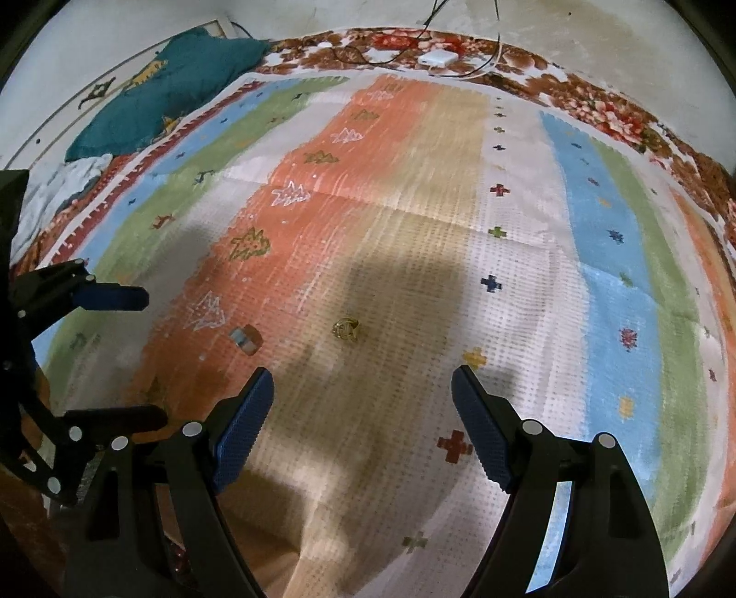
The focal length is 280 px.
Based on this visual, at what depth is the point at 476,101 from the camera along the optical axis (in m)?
0.369

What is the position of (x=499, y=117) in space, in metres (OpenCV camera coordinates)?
(0.211, -0.293, 0.343)

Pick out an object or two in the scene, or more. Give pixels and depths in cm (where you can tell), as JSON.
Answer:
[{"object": "gold ring", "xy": [345, 329]}, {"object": "white adapter", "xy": [440, 56]}, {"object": "teal cloth", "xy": [170, 96], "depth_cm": 39.2}, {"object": "grey ring", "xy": [244, 340]}]

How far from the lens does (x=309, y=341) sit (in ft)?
0.574

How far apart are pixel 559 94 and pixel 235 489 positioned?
0.844 meters

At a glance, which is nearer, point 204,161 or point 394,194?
point 394,194

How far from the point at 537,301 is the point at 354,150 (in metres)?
0.245

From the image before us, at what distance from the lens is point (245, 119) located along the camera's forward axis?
373 millimetres

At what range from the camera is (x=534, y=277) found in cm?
18.9

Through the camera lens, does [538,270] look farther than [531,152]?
No

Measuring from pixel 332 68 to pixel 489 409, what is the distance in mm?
737

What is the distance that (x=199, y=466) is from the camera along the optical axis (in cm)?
5.7

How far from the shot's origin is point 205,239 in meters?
0.228

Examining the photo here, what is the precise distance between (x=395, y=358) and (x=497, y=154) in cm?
27.8

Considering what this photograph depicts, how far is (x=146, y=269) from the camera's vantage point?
0.213 m

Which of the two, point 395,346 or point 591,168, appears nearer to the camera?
point 395,346

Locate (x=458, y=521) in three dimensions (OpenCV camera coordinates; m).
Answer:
(0.049, 0.118, 0.112)

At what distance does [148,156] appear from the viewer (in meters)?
0.362
